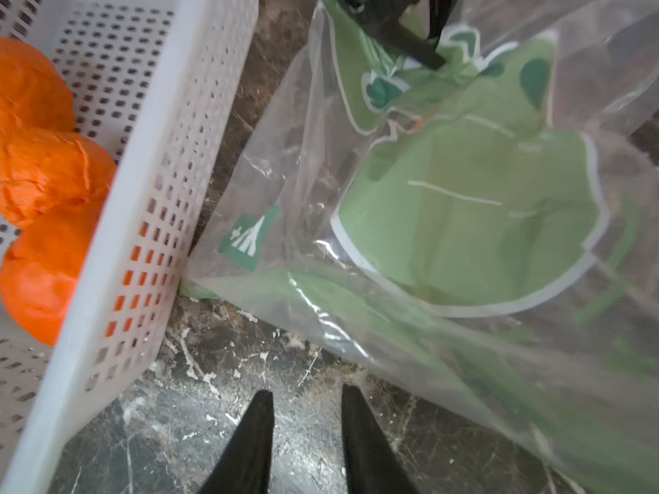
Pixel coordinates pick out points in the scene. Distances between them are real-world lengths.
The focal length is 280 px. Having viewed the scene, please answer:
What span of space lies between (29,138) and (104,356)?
0.129 meters

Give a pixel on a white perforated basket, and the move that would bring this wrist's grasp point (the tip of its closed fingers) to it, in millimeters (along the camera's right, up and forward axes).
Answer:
[152,171], offset (-61, 77, 5)

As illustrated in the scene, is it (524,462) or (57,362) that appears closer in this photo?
(57,362)

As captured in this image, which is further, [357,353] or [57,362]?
[357,353]

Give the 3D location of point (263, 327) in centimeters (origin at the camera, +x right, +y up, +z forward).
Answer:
(-4.5, -5.1, 18.3)

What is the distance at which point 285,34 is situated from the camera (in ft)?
0.732

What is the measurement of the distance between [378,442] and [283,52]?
9.80 inches

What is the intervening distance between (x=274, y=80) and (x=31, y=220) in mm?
182

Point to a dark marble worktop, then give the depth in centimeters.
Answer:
(212, 427), 17.3 centimeters

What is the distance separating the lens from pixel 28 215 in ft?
0.464

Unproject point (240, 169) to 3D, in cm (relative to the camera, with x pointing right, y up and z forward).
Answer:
(-6.8, 5.4, 20.3)

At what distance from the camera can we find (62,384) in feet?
0.273

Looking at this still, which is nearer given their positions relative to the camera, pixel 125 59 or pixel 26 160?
pixel 26 160

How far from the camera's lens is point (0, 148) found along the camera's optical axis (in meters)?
0.138

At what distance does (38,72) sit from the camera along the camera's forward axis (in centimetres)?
17.7

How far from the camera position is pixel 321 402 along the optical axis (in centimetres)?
17.4

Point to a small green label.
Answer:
(248, 233)

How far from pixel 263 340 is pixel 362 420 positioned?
0.118m

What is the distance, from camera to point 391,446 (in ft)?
0.554

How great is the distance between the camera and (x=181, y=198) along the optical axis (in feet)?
0.523
